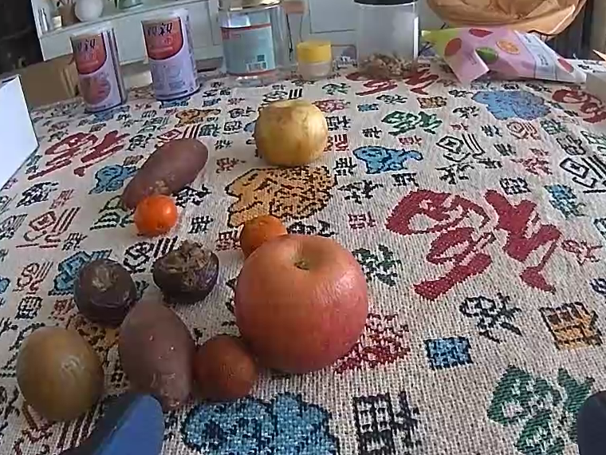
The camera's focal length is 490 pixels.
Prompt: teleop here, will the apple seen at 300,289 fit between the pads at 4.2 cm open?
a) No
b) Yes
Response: a)

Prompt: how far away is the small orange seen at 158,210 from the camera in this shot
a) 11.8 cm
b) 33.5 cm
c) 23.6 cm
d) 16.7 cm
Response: b)

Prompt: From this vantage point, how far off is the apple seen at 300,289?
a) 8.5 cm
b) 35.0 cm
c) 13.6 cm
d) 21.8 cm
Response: d)

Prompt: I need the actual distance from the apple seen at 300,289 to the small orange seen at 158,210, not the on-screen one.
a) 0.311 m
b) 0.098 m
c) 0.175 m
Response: c)

